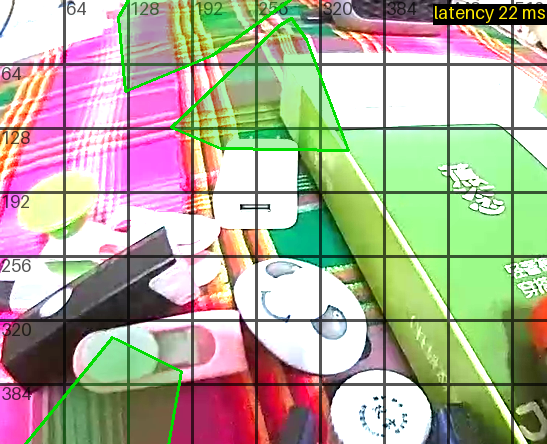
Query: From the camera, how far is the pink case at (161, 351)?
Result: 12.3 centimetres.
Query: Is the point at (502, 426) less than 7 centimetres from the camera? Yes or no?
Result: No.
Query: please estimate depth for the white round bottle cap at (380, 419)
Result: 10.5 centimetres.
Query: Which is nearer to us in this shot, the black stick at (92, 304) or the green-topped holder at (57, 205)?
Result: The black stick.
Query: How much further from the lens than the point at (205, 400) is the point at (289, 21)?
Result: 29.3 centimetres.
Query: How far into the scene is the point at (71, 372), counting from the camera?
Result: 13.0 centimetres.
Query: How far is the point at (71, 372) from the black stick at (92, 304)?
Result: 2.4 centimetres.
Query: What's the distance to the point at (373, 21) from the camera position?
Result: 38.1 centimetres.
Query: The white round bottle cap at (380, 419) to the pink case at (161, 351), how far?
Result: 6.1 centimetres.
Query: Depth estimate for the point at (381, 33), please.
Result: 39.7 centimetres.
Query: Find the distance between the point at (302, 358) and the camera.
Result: 12.7 centimetres.
